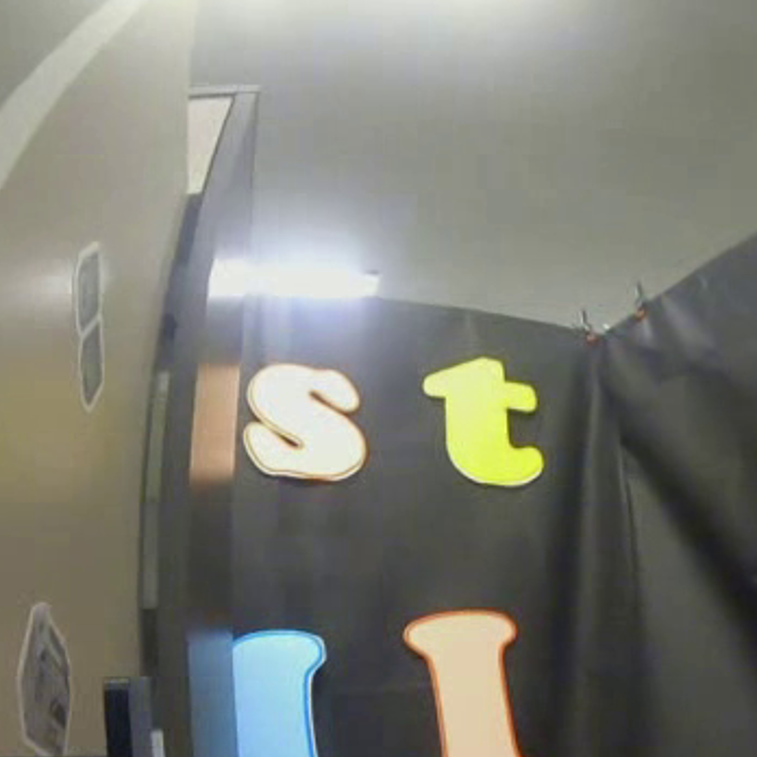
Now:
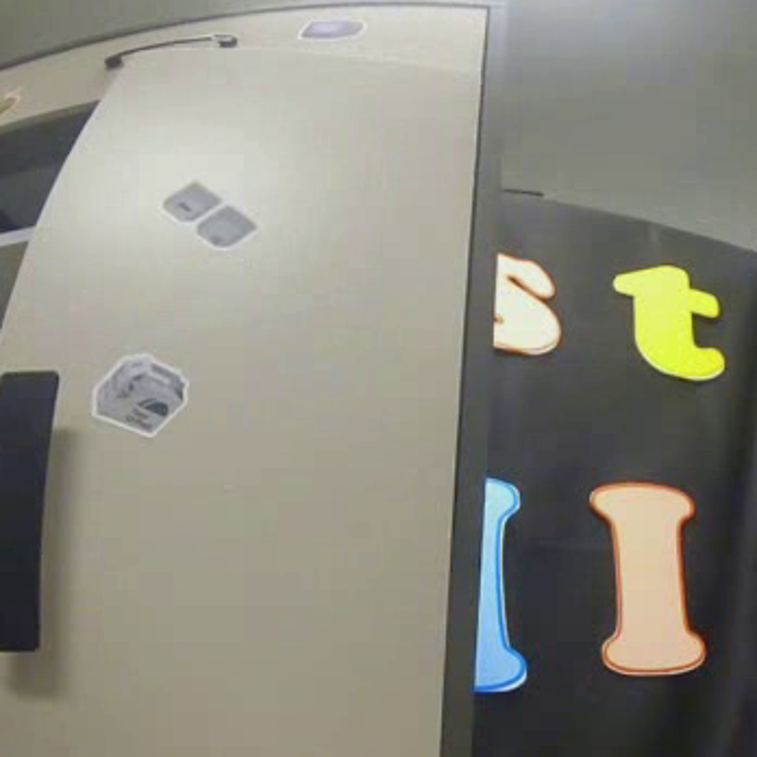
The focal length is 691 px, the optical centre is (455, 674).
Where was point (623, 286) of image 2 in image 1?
[433, 387]
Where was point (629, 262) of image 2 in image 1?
[440, 358]
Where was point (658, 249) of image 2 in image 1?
[472, 339]
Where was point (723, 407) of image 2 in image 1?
[544, 513]
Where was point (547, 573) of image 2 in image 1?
[362, 721]
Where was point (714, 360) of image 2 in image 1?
[532, 460]
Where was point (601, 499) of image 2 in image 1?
[415, 633]
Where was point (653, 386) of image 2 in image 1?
[468, 498]
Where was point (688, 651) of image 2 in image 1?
out of view
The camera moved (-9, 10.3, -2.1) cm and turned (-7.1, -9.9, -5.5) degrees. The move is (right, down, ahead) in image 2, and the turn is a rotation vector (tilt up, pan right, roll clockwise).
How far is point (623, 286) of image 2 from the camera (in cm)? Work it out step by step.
Same point in image 1: (433, 387)
Lens distortion: too large to triangulate
Depth by eye ≈ 95.2 cm
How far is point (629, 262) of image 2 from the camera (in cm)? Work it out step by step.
Same point in image 1: (440, 358)
Lens distortion: too large to triangulate
Depth by eye ≈ 95.8 cm
